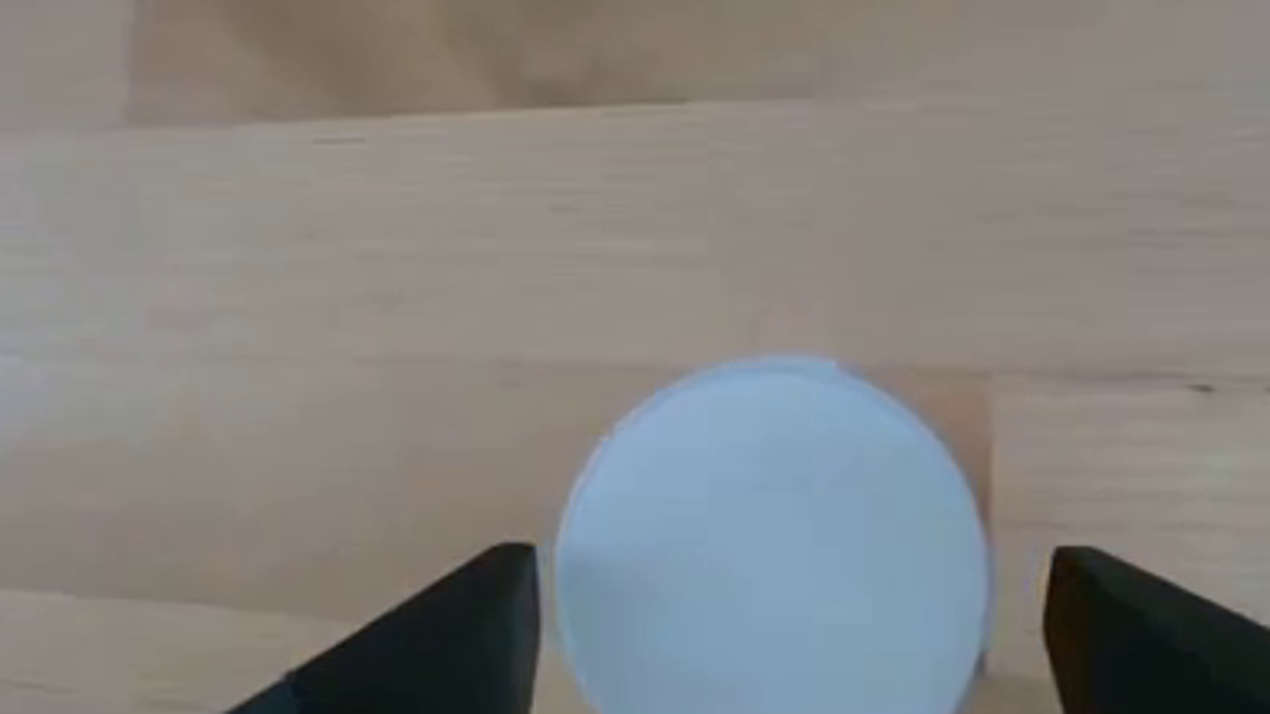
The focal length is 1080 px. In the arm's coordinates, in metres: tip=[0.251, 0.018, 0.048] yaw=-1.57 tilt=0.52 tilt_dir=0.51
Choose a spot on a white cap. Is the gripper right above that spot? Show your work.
White cap: at (774, 577)
Where the gripper would land: (805, 576)
Offset right in the picture ≈ -0.002 m
Offset up in the picture ≈ 0.000 m
Picture right, in the arm's axes = (cos(yaw), sin(yaw)) = (cos(-1.57), sin(-1.57)) = (0.001, -1.000)
Picture up, in the arm's axes = (-sin(yaw), cos(yaw)) = (1.000, 0.001)
Move = offset right · picture right + offset up · picture up = -0.002 · (0.001, -1.000) + 0.000 · (1.000, 0.001) = (0.000, 0.002) m
New position = tip + move = (0.251, 0.018) + (0.000, 0.002) = (0.251, 0.020) m
Distance to move = √(0.000² + 0.002²) = 0.002 m
Lined up (within 0.02 m)? 0.002 < 0.02, so yes
